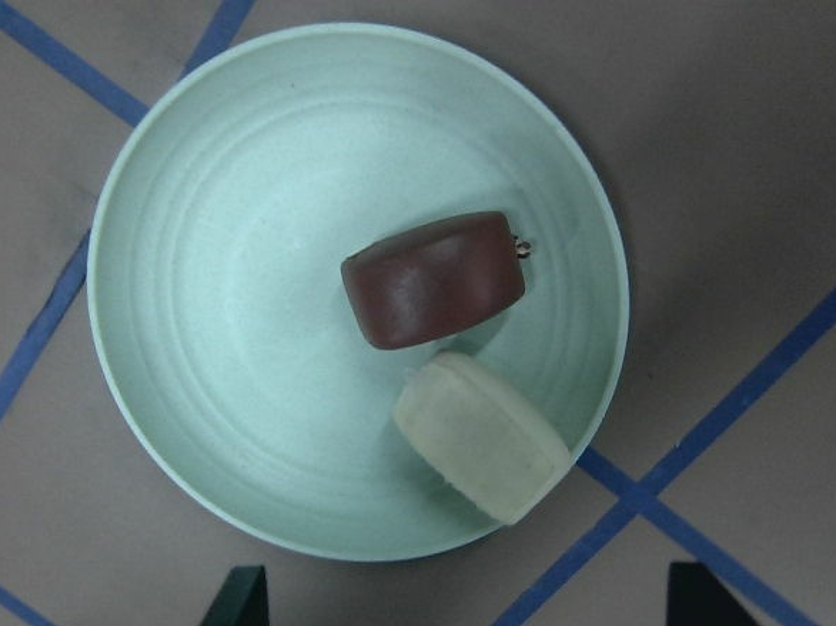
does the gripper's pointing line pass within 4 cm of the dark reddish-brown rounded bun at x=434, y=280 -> No.
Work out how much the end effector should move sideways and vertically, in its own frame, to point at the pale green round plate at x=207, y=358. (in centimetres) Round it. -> 10 cm to the left and 4 cm up.
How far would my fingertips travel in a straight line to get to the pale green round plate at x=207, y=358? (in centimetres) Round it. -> 15 cm.
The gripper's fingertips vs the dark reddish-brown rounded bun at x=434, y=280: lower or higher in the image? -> Lower.
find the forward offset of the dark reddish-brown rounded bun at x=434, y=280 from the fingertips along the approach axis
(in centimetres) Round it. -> 6 cm.
